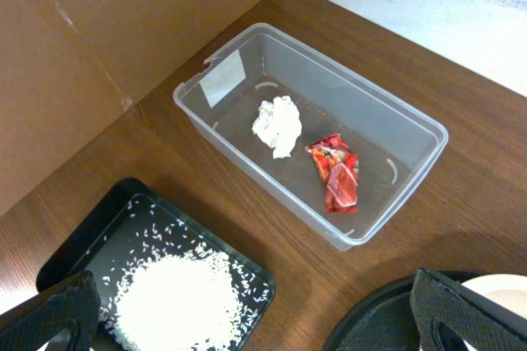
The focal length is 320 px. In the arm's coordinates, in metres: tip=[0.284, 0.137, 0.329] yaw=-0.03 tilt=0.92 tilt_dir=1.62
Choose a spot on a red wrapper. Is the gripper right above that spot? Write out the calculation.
Red wrapper: at (335, 158)
Where the gripper would land: (286, 322)
Offset right in the picture ≈ 0.074 m
Offset up in the picture ≈ 0.202 m
Picture right, in the arm's axes = (cos(yaw), sin(yaw)) = (cos(-0.03), sin(-0.03)) = (1.000, -0.030)
Picture up, in the arm's axes = (-sin(yaw), cos(yaw)) = (0.030, 1.000)
Move = offset right × picture right + offset up × picture up = 0.074 × (1.000, -0.030) + 0.202 × (0.030, 1.000) = (0.080, 0.200) m
Goal = tip + move = (0.284, 0.137) + (0.080, 0.200) = (0.364, 0.337) m
Length of the move = √(0.080² + 0.200²) = 0.215 m
Lined up (within 0.02 m)? 0.215 ≥ 0.02, so no
